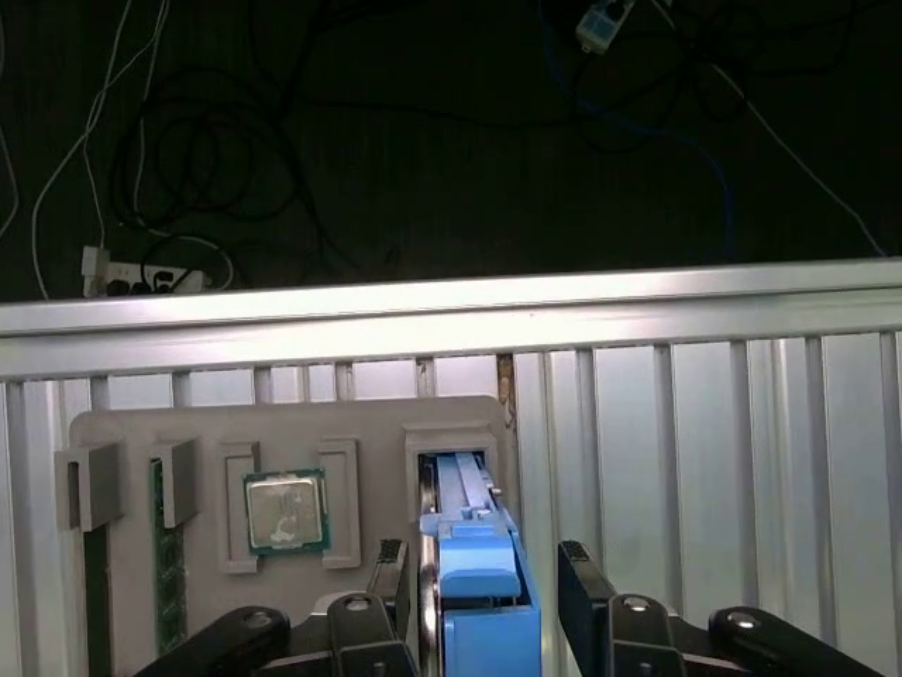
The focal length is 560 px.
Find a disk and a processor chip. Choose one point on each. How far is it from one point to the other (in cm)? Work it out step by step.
Disk: at (475, 563), depth ≈ 12.2 cm
Processor chip: at (285, 511), depth ≈ 25.2 cm
Difference in the image plane ≈ 8.5 cm
Depth difference = 25.2 - 12.2 = 13.0 cm
Distance = √(difference in the image plane² + depth difference²) = √(8.5² + 13.0²) = 15.5 cm
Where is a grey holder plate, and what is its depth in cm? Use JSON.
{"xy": [282, 423], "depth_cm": 26.5}
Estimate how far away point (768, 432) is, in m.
0.283
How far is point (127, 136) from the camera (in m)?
1.086
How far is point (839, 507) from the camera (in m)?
0.284
